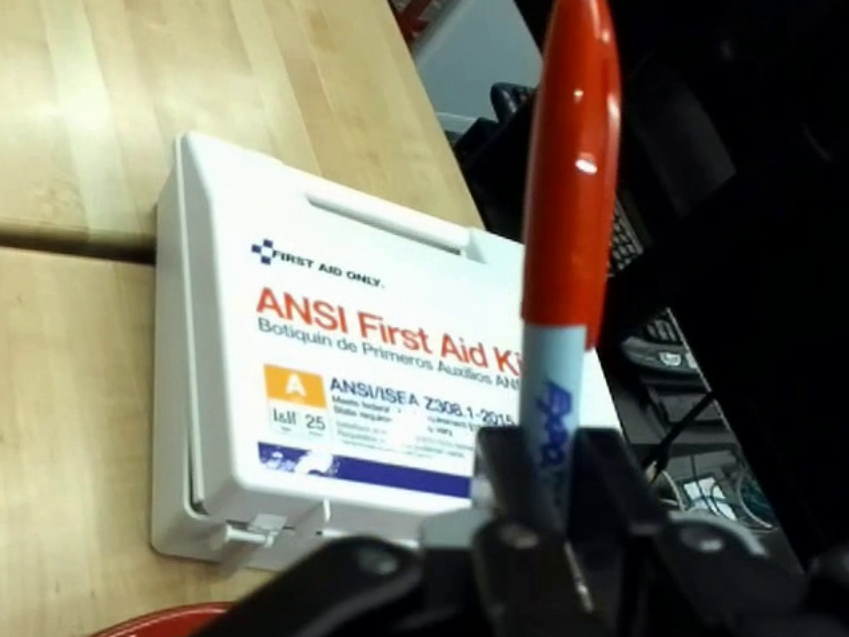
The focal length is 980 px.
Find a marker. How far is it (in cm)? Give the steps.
Location: (573, 140)
Opposite edges: (524, 236), (609, 243)
Span in pixels = sqrt((609 - 524)**2 + (243 - 236)**2) = 85 px
Physical span ~ 1.4 cm
Distance from the camera = focal length * physical span / span in pixels = 980 * 1.4 / 85 = 16.1 cm
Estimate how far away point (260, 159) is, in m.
0.466
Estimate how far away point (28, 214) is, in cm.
44.5
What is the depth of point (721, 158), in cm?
96.1
